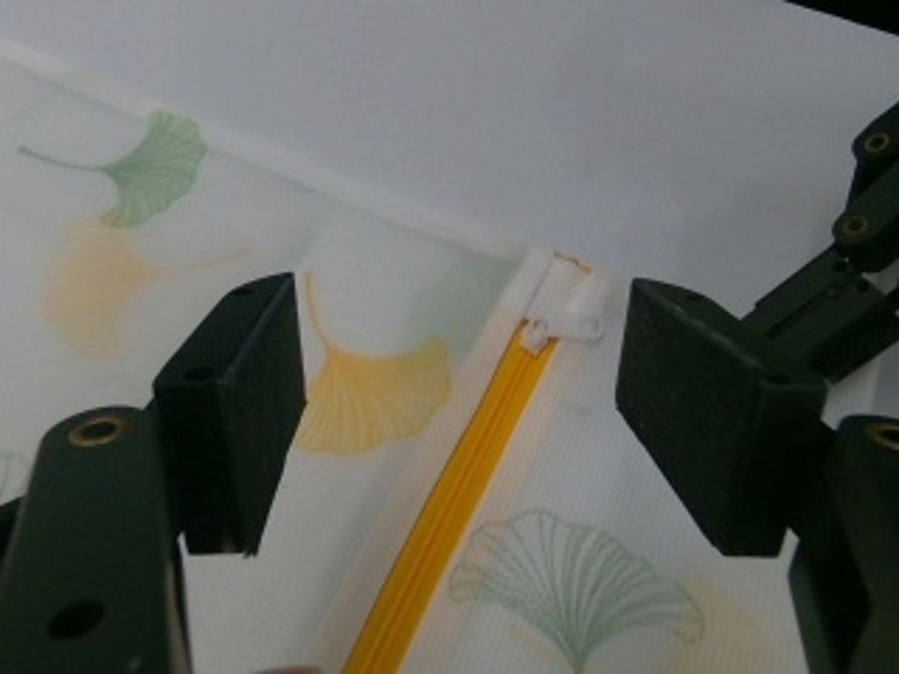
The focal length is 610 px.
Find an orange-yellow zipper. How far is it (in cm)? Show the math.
Position in the image: (464, 487)
Endpoints: (429, 494), (469, 514)
Size in pixels = √((469 - 429)² + (514 - 494)²) = 45 px
Actual size ≈ 1.1 cm
Distance from the camera = focal length × actual size / size in pixels = 610 × 1.1 / 45 = 14.9 cm
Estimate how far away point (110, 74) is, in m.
0.23
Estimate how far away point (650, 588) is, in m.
0.14
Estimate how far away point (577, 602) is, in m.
0.14
